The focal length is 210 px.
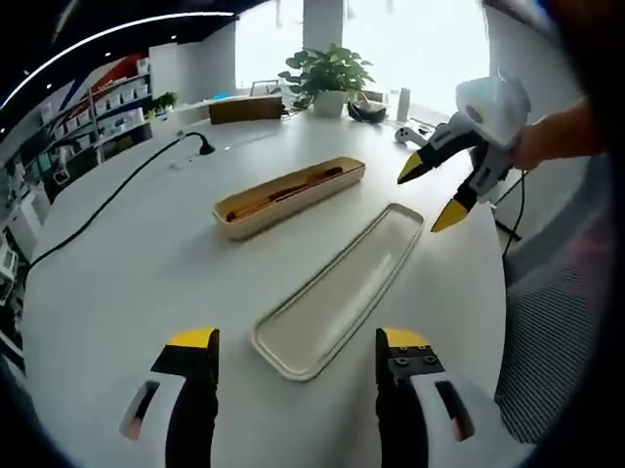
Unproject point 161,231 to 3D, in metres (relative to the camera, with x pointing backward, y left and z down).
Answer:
(-0.212, 0.178, -0.005)

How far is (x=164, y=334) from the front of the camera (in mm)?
122

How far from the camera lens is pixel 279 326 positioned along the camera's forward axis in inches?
5.54

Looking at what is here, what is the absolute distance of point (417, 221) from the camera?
0.244 meters

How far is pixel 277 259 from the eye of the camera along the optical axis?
0.190 m

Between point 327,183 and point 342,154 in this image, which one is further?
point 342,154

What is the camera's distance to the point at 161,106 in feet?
6.836

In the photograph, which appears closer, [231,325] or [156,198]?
[231,325]

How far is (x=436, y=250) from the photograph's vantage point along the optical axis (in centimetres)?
20.5

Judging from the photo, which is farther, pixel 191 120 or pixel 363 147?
pixel 191 120

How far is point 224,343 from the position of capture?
126 millimetres

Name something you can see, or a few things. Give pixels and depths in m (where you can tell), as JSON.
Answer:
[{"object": "white round table", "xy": [127, 283]}, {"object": "potted plant", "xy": [330, 73], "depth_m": 0.675}, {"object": "case", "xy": [291, 195]}, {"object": "black cable", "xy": [107, 200]}]

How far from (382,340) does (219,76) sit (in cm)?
528.3

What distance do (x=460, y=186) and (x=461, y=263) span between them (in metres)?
0.088

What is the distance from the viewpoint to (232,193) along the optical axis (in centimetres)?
27.6

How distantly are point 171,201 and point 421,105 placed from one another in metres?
2.508

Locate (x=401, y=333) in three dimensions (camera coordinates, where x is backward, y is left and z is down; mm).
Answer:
(-95, -53, 54)

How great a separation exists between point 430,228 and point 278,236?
19.1cm
